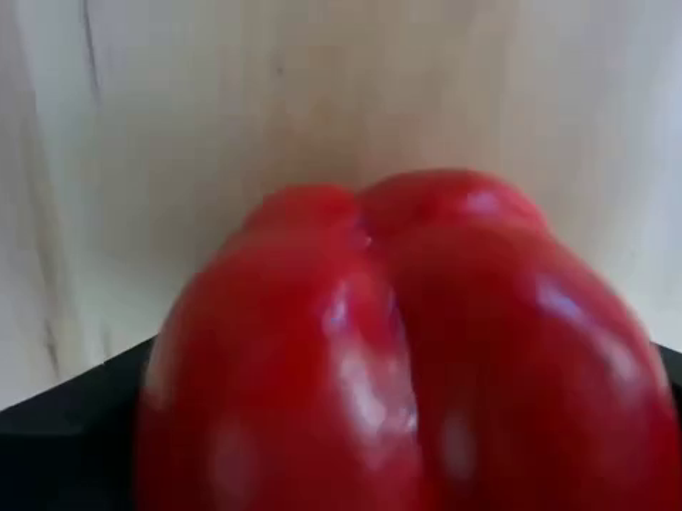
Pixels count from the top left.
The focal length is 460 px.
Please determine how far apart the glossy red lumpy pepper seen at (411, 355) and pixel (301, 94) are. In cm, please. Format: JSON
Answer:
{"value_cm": 5.9}
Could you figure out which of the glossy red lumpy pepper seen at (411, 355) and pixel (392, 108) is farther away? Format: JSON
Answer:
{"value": "pixel (392, 108)"}
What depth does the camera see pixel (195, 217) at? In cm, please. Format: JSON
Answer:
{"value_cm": 10.4}
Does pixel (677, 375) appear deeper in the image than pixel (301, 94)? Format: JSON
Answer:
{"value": false}
